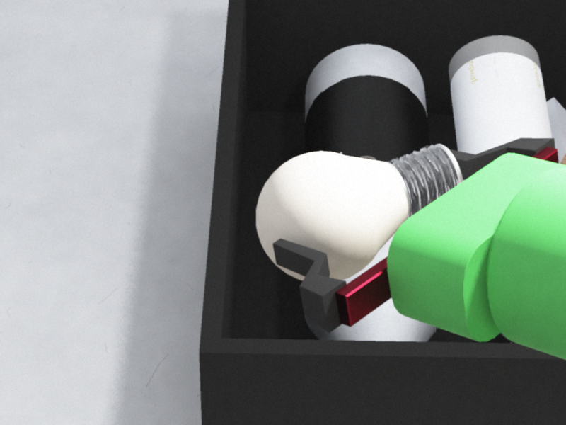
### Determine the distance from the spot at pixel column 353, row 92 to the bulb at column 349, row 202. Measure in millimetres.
about 490 mm

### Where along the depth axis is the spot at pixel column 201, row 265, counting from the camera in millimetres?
about 1062 mm

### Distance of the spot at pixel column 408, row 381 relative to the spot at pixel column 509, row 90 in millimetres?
about 231 mm

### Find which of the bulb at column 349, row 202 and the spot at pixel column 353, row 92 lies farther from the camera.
the spot at pixel column 353, row 92

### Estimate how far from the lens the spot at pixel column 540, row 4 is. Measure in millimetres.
about 1135 mm

